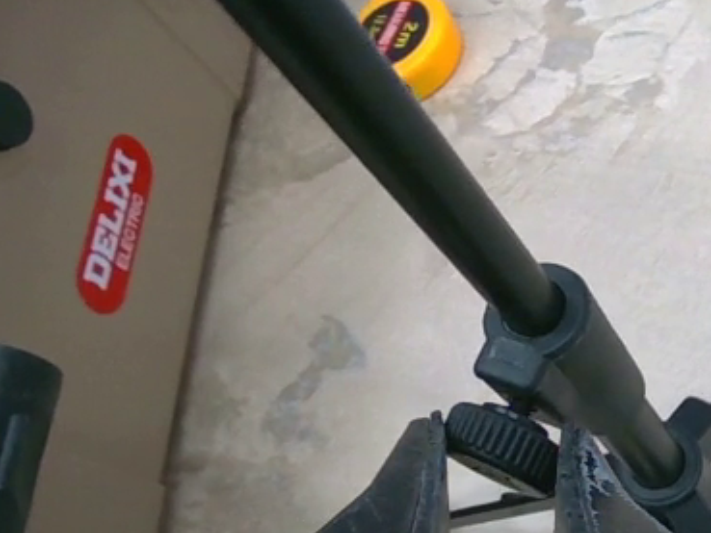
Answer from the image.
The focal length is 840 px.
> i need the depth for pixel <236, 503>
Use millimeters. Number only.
350
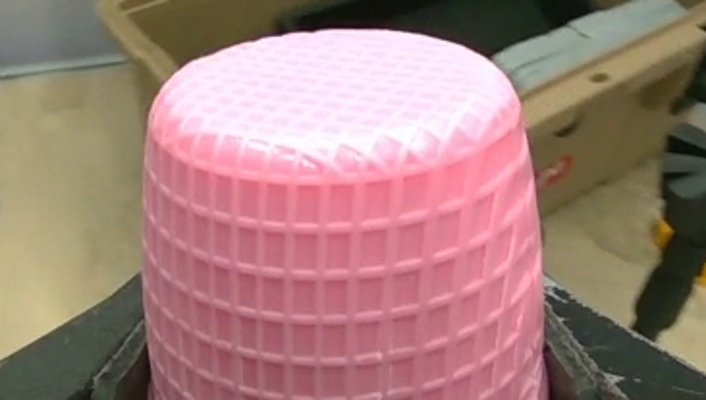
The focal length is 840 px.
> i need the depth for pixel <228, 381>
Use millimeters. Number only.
81
